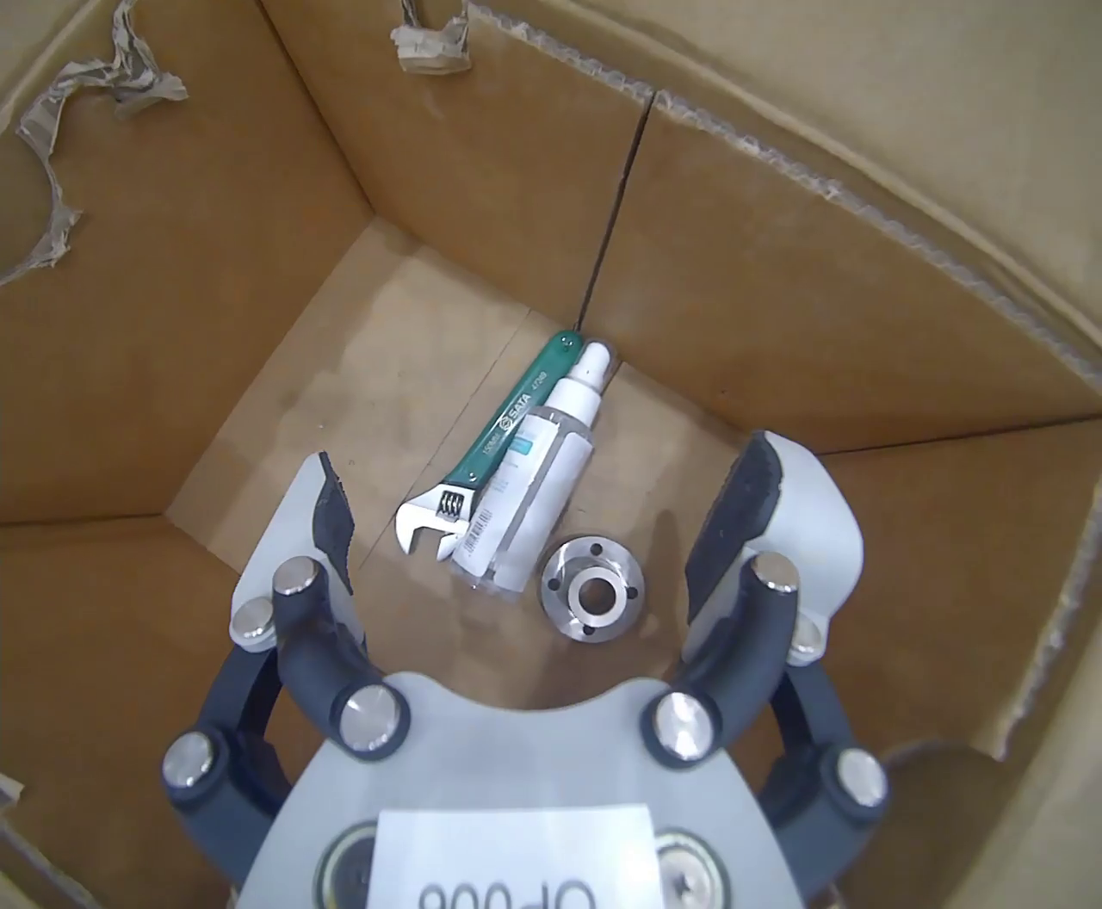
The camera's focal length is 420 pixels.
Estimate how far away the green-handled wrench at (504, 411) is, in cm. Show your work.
Physical span ≈ 12.9 cm
Endpoints: (427, 527), (555, 335)
Span in pixels = sqrt((555 - 427)^2 + (527 - 335)^2) = 231 px
Depth = focal length * physical span / span in pixels = 420 * 12.9 / 231 = 23.5 cm
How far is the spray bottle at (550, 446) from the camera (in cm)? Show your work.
Physical span ≈ 13.7 cm
Endpoints: (480, 587), (602, 343)
Span in pixels = sqrt((602 - 480)^2 + (587 - 343)^2) = 273 px
Depth = focal length * physical span / span in pixels = 420 * 13.7 / 273 = 21.1 cm
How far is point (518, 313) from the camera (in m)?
0.246
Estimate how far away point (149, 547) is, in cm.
20.3
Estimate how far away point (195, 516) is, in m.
0.234
